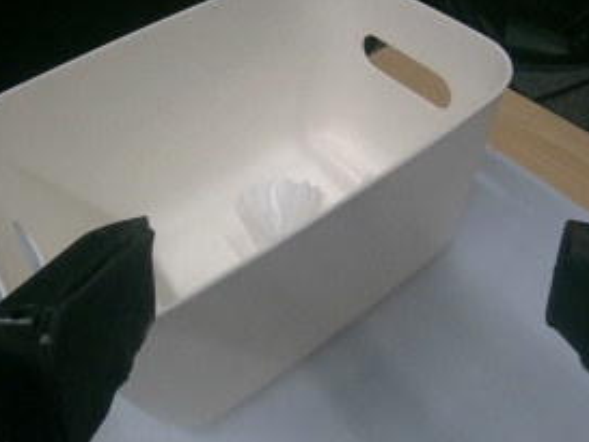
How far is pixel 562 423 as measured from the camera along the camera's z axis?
26.3cm

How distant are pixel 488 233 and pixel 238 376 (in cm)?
21.0

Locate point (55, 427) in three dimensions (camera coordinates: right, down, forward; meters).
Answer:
(-0.031, 0.027, 0.062)

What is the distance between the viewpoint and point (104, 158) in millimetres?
321

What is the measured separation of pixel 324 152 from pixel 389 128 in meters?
0.074

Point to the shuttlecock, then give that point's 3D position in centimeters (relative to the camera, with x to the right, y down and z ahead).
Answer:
[279, 205], at (-1.2, -1.2, 36.6)

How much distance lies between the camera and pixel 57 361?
0.199 feet

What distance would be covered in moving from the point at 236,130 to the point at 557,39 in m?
1.498

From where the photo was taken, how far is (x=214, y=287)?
17.6 centimetres

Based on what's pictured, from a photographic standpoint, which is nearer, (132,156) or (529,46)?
(132,156)

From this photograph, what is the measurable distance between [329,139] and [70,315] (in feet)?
1.186

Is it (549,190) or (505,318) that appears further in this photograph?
(549,190)

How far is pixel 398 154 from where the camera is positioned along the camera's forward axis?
35.8 centimetres

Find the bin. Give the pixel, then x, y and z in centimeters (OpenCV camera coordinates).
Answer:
[354, 242], at (2.9, 1.0, 22.3)

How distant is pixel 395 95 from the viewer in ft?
1.088

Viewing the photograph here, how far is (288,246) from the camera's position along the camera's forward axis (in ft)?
0.612

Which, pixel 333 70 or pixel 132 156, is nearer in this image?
pixel 132 156

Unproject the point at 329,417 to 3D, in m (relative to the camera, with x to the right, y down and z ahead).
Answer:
(0.021, 0.117, 0.280)

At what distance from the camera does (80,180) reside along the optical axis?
12.59 inches
